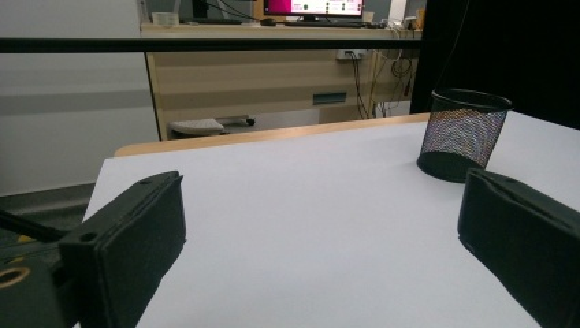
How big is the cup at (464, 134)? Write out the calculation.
True span ≈ 12.2 cm
Edges: (454, 181), (474, 91)
Apparent span = √((474 - 454)² + (181 - 91)²) = 92 px
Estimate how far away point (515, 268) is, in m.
0.073
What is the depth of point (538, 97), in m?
1.268
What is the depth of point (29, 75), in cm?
110.9
